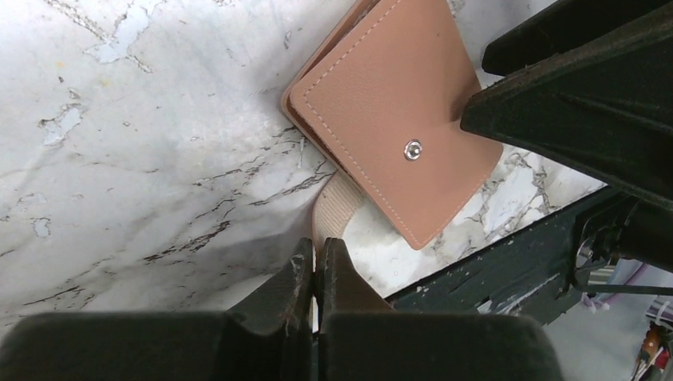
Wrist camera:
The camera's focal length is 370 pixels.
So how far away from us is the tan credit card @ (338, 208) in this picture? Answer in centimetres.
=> about 16.3 cm
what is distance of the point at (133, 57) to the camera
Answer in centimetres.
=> about 10.6 cm
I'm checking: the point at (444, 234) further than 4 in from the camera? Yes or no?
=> yes
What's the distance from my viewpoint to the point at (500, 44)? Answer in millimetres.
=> about 177 mm
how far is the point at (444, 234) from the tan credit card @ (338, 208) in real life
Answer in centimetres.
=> about 8.4 cm
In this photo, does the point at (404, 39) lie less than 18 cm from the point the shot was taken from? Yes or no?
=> yes
